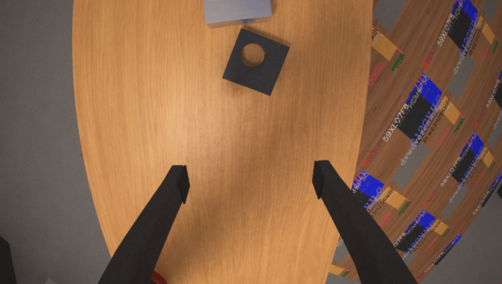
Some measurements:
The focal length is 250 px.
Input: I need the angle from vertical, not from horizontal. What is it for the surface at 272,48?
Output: 90°
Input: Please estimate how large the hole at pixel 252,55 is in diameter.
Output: 0.028 meters
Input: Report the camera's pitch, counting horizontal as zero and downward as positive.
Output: 71°
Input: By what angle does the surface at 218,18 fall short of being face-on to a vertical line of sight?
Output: 0°
